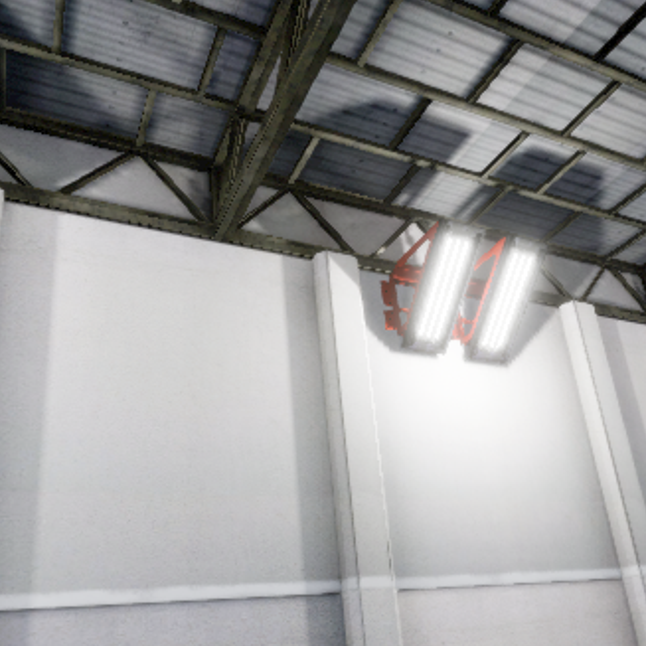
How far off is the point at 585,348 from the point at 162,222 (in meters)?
6.10

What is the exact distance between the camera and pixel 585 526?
7982mm

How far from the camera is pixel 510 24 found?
6.76 metres

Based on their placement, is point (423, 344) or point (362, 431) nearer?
point (362, 431)

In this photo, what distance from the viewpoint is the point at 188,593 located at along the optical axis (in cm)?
555

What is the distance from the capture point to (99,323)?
6460 mm

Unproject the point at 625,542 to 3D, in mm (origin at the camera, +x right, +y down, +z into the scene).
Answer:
(3942, 2890, 7923)

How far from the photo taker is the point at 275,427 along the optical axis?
6741 mm

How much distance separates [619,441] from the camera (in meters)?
8.64

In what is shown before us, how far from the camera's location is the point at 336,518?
6.49 m

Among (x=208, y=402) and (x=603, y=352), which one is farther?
(x=603, y=352)

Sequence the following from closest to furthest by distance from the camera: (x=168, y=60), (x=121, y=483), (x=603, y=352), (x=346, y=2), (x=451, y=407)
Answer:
(x=346, y=2)
(x=121, y=483)
(x=168, y=60)
(x=451, y=407)
(x=603, y=352)

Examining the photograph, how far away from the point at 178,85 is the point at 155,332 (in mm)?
2625

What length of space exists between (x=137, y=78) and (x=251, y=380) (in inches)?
130

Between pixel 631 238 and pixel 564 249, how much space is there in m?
1.07

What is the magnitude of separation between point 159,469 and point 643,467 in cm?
693

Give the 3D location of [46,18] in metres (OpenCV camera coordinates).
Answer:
(-2.57, -2.76, 6.34)

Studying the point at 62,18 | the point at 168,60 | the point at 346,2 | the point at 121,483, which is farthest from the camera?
the point at 168,60

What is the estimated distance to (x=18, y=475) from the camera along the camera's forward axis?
5.45 meters

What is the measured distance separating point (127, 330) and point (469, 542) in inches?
177

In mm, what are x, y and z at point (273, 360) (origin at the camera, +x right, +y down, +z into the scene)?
(-559, 468, 7131)

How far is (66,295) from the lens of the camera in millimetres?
6448

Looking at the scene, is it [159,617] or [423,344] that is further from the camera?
[423,344]
